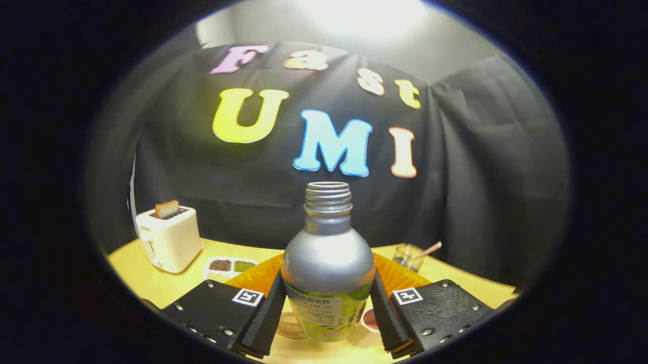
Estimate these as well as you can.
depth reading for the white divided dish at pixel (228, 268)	13.9 inches
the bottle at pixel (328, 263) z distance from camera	3.4 inches
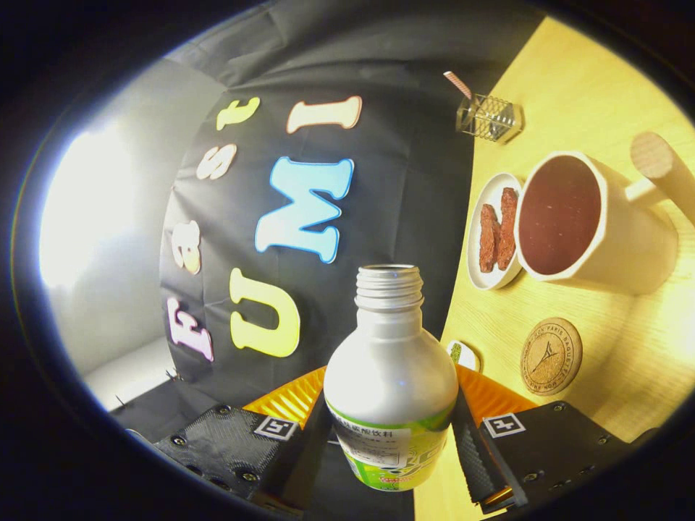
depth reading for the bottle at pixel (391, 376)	3.3 inches
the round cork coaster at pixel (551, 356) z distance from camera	5.6 inches
